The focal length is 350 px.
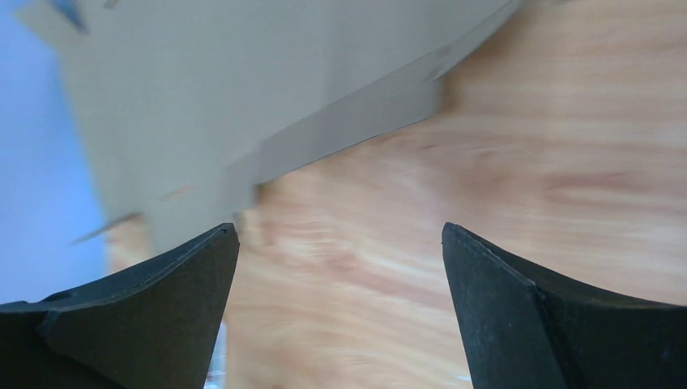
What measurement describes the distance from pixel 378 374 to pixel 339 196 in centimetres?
15.6

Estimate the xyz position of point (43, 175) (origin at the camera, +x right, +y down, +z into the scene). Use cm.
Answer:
(-41.5, -2.4, 48.2)

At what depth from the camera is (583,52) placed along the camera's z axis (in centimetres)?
19.2

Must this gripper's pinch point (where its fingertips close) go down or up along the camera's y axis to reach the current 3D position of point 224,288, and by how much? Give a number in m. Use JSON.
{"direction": "down", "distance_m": 0.019}

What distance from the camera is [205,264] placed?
115 mm

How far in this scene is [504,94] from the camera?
0.217 metres

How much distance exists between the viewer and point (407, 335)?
10.85 inches

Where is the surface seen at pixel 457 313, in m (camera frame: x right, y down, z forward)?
(0.045, 0.046, 0.132)

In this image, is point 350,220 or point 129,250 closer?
point 350,220

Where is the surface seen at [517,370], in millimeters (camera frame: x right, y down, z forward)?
(45, 45, 87)

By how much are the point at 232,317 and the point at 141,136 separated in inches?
10.32

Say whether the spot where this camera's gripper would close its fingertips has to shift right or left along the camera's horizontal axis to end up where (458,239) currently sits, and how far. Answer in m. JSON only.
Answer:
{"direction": "right", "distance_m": 0.050}

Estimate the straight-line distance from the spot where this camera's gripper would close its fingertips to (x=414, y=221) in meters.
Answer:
0.127

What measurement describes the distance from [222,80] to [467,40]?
0.241 metres

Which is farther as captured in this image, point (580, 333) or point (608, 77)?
point (608, 77)

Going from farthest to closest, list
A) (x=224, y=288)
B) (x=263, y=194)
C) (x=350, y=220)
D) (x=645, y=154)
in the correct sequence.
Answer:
(x=263, y=194), (x=350, y=220), (x=645, y=154), (x=224, y=288)

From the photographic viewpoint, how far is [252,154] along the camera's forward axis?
34.4 centimetres

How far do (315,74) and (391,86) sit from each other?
0.071 meters

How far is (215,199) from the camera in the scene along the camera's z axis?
38.4 cm

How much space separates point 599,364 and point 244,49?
346 millimetres

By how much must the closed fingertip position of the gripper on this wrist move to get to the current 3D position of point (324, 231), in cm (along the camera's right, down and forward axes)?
(-0.8, 1.6, 15.9)

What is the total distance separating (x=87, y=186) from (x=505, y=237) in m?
0.583

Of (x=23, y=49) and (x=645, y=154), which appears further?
(x=23, y=49)

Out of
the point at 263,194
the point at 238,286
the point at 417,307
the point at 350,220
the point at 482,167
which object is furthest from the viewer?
the point at 238,286

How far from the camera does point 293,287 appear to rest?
0.338 metres

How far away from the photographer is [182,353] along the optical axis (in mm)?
100

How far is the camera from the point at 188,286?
0.103 metres
